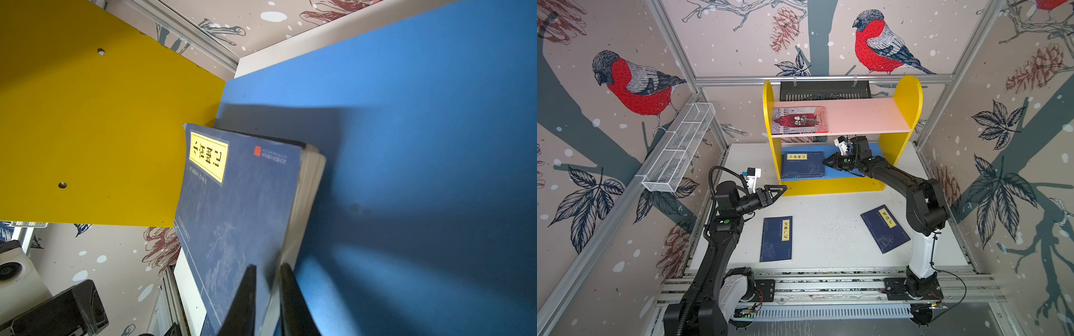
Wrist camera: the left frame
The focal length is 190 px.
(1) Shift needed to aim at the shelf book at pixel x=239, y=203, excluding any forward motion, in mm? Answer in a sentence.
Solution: To line the gripper up with the shelf book at pixel x=239, y=203, it should move 18 mm left and 6 mm up.
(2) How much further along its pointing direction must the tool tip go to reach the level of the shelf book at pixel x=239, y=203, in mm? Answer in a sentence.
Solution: The shelf book at pixel x=239, y=203 lies ahead of the gripper tips, along the gripper axis, by 44 mm.
